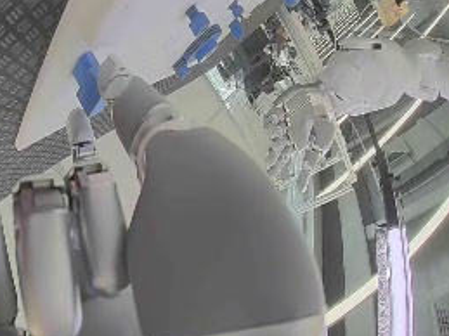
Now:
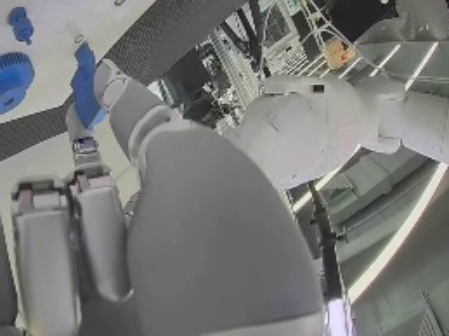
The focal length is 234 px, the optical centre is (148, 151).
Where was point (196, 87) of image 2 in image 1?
[257, 50]
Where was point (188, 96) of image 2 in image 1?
[248, 59]
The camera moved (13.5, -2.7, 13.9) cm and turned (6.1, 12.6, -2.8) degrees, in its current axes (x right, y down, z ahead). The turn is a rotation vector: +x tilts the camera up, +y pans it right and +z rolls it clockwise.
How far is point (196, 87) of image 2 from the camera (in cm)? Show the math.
Same point in image 1: (257, 50)
Lens distortion: too large to triangulate
Estimated depth ≈ 183.0 cm
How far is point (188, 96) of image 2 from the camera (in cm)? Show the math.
Same point in image 1: (248, 59)
Lens distortion: too large to triangulate
Estimated depth ≈ 188.8 cm
